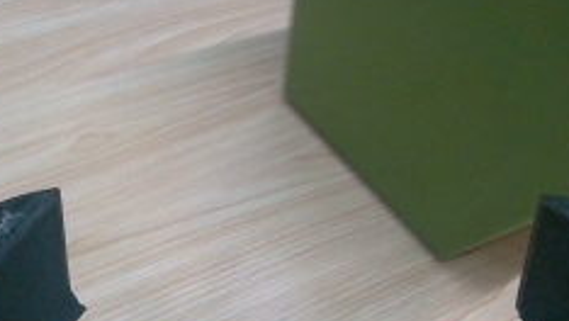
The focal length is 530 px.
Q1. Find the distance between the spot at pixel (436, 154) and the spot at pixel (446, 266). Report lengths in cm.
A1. Around 4.7cm

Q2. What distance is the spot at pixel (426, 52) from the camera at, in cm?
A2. Around 18.0cm

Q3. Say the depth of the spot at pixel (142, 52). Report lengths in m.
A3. Around 0.297m

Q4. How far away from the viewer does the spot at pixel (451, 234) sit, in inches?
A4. Around 7.7in

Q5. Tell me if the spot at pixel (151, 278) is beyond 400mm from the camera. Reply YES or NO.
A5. NO

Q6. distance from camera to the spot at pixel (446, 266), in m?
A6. Around 0.206m

